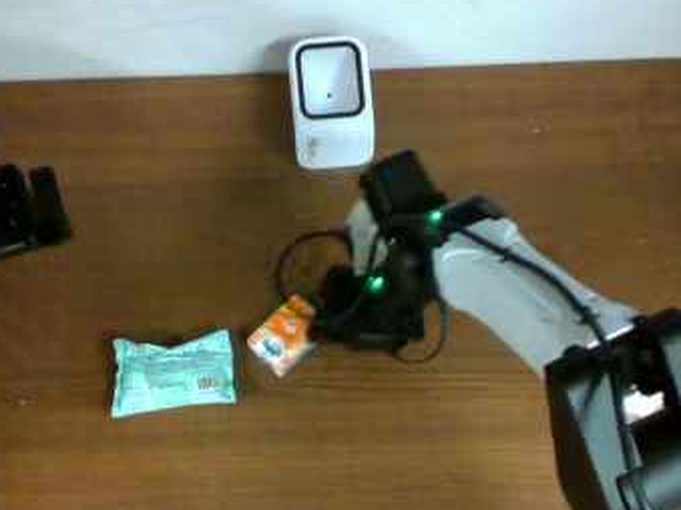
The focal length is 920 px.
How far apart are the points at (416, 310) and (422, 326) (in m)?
0.062
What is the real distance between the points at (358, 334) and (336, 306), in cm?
3.5
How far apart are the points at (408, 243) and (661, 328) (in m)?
0.234
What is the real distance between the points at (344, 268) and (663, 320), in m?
0.373
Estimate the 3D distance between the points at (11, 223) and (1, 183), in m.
0.035
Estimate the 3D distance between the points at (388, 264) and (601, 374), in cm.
33.4
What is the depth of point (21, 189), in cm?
73.8
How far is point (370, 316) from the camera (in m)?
0.849
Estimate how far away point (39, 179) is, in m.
0.766
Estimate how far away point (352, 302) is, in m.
0.854
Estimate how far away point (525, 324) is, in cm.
60.9
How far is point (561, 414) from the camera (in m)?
0.551
